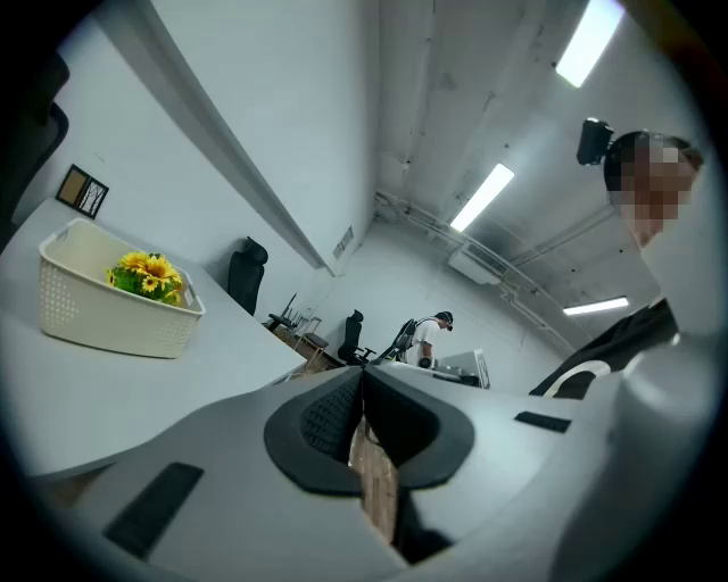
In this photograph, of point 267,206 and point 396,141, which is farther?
point 396,141

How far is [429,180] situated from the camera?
206.5cm

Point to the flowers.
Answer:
[146,274]

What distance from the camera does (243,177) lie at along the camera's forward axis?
2.770 feet

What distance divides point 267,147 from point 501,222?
280.0 centimetres

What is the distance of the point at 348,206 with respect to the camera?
6.862 ft

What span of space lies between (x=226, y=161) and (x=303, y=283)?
187.5cm

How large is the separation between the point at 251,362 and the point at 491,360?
12.660ft

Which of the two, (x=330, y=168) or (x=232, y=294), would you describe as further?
(x=330, y=168)

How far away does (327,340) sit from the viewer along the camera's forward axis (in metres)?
2.860

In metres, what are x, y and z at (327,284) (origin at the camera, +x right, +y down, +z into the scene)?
(-0.655, -0.049, 3.061)

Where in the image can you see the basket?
(104,313)

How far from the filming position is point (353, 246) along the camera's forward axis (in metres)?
3.063

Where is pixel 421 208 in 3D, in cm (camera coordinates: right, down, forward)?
(89.7, -122.1, 244.2)

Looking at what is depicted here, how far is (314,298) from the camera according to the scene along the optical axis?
2953 millimetres

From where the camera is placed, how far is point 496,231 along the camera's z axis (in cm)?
216.9

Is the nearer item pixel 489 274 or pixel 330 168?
pixel 330 168

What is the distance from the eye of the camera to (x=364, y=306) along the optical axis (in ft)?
9.853

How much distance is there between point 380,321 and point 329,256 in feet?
4.613
